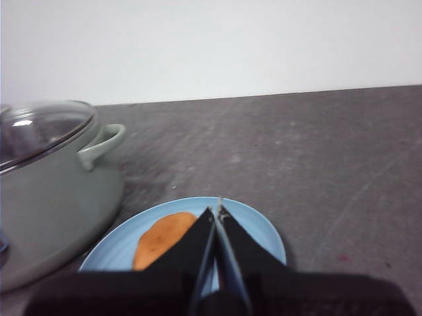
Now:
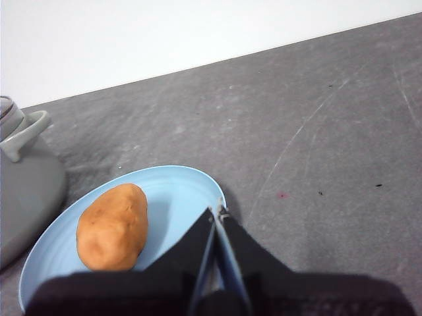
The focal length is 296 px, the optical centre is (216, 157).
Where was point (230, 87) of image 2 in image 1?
[291, 123]
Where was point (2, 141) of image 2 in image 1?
[80, 149]
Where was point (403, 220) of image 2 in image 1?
out of view
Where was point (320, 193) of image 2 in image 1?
[388, 265]
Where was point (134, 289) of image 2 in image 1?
on the gripper
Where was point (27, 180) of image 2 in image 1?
[94, 189]
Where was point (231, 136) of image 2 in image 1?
[289, 177]
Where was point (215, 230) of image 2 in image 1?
on the gripper
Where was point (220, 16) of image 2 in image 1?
[291, 51]
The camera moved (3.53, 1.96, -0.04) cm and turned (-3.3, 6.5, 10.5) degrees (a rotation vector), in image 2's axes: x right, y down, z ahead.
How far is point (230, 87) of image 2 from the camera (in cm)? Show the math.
Same point in image 1: (291, 123)
Lens distortion: small
Without the rotation = (291, 123) rotated by (3.3, -6.5, -10.5) degrees = (248, 97)
Disparity in x = 248 - 230 = 18 px
Pixels from centre = 248 - 216 = 32 px
Depth = (focal length × move right - pixels from centre × move ahead) / disparity = (296 × 3.53 - 32 × (-0.04)) / 18 = (1044.88 - (-1.28)) / 18 = 1046.16 / 18 = 58.1 cm
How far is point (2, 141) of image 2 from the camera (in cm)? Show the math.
Same point in image 1: (80, 149)
Lens distortion: small
Without the rotation = (80, 149) rotated by (3.3, -6.5, -10.5) degrees = (36, 161)
Disparity in x = 36 - 2 = 34 px
Pixels from centre = 36 - 216 = -180 px
Depth = (focal length × move right - pixels from centre × move ahead) / disparity = (296 × 3.53 - (-180) × (-0.04)) / 34 = (1044.88 - 7.2) / 34 = 1037.68 / 34 = 30.5 cm
